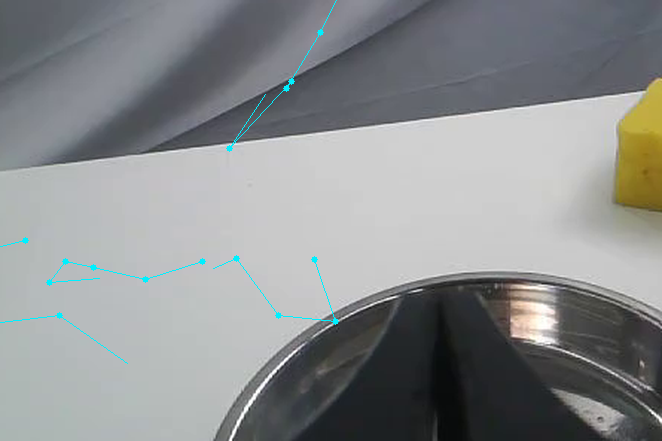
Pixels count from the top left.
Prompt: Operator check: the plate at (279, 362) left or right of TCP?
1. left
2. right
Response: 1

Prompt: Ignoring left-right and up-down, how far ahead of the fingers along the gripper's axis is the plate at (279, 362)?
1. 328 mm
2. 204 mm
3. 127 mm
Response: 2

